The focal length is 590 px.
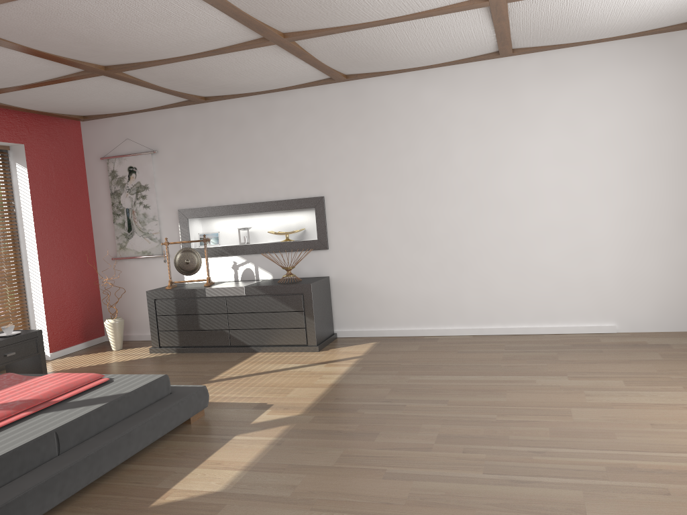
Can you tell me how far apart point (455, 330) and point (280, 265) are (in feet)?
5.62

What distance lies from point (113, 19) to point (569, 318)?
13.6 feet

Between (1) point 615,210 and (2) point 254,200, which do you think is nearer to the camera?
(1) point 615,210

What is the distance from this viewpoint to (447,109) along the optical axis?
527cm

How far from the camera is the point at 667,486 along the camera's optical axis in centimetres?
239

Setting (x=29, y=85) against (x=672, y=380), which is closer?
(x=672, y=380)

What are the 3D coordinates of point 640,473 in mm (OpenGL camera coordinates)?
(1261, -916, -2527)

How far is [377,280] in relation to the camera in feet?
18.4

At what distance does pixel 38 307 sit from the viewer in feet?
19.1

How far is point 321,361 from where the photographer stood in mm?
4875

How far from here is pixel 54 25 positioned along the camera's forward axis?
10.6ft

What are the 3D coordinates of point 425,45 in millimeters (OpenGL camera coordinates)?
(581, 1496, -4204)

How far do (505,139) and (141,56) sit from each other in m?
3.00

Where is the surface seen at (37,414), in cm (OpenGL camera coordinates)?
(-156, -80, -304)

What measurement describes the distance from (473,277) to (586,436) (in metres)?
2.49

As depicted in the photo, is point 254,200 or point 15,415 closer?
point 15,415

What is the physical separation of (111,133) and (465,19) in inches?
161

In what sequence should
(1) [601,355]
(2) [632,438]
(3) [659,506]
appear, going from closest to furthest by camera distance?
(3) [659,506] < (2) [632,438] < (1) [601,355]

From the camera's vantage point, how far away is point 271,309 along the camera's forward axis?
210 inches

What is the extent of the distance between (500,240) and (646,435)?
2.55 metres

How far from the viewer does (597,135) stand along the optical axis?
493 cm

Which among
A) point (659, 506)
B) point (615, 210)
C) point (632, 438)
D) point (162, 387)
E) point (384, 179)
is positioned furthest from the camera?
point (384, 179)

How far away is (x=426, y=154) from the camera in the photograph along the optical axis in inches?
211
